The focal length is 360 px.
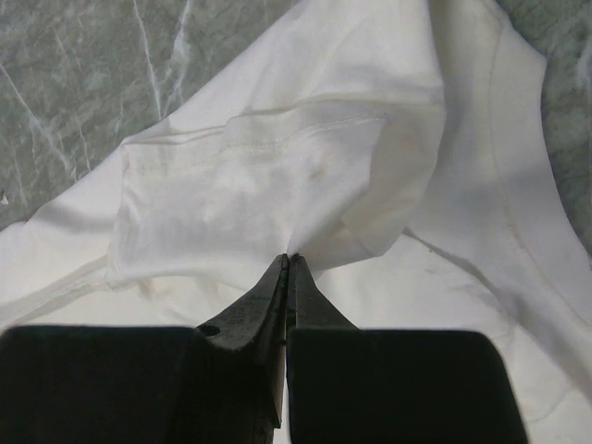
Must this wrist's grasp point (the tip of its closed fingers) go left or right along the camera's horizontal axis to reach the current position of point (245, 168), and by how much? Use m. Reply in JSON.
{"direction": "left", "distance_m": 0.029}

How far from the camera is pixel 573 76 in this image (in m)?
0.162

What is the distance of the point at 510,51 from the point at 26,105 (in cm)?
34.0

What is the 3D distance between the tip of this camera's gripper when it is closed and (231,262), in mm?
80

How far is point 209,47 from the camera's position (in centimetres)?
22.1

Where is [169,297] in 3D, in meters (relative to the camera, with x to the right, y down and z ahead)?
(-0.101, 0.058, 0.273)

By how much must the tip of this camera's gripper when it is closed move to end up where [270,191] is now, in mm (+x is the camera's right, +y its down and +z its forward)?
(-13, -34, 58)

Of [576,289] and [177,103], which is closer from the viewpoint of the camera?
[576,289]

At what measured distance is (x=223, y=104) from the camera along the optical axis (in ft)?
0.721

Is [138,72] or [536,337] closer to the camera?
[536,337]

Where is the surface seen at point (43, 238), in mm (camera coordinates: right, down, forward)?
(-211, 15, 293)

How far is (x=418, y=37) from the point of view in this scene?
0.169 metres

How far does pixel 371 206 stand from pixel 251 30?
0.126 meters

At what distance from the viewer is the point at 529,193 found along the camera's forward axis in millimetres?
178

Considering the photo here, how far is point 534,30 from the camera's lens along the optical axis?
16.3 centimetres

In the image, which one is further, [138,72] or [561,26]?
[138,72]

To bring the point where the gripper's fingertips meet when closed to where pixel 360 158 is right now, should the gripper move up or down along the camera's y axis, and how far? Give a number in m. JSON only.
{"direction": "up", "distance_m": 0.047}

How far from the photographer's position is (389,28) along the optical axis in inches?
6.88

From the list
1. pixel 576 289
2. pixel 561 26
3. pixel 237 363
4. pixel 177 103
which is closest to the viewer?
pixel 237 363

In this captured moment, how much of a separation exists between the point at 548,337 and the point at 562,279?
3.3cm

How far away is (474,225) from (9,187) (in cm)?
37.4

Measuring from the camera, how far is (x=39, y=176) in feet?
0.988

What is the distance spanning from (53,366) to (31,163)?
0.343m

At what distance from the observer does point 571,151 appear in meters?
0.169

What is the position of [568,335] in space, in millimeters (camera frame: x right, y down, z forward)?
(137, 60, 186)

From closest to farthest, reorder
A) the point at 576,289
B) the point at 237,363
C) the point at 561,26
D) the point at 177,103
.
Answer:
the point at 237,363
the point at 561,26
the point at 576,289
the point at 177,103

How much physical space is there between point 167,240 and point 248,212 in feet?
0.206
